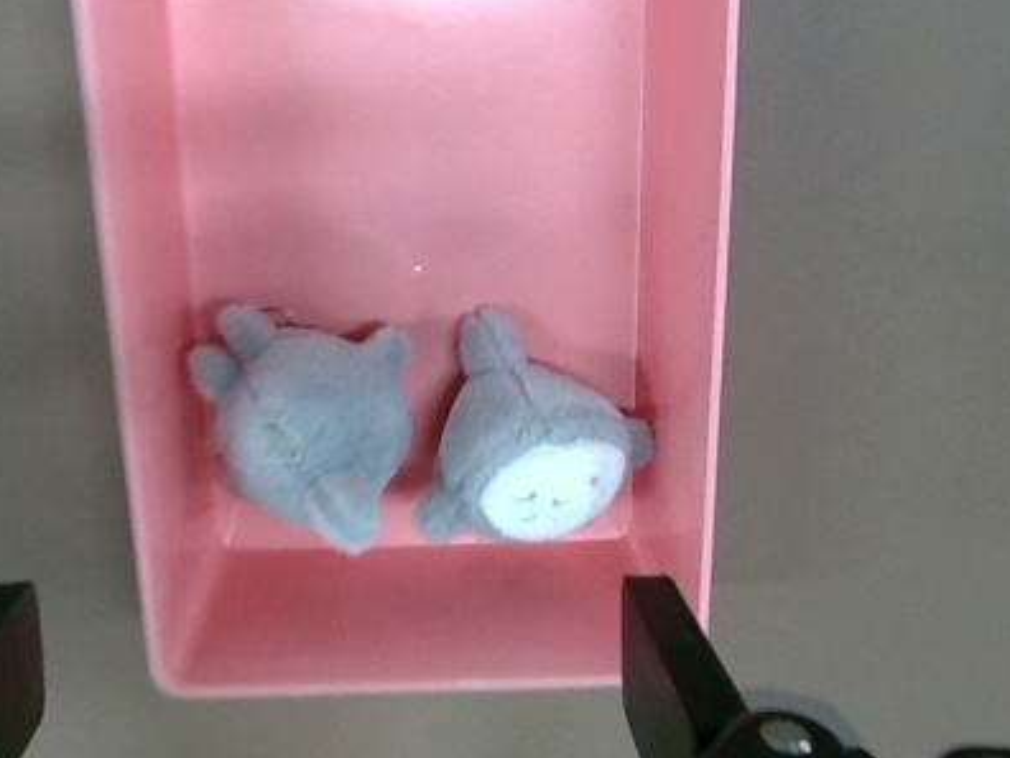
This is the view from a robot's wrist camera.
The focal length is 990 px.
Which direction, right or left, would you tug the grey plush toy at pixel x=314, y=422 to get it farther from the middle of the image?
left

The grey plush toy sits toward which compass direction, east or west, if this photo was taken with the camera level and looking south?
east

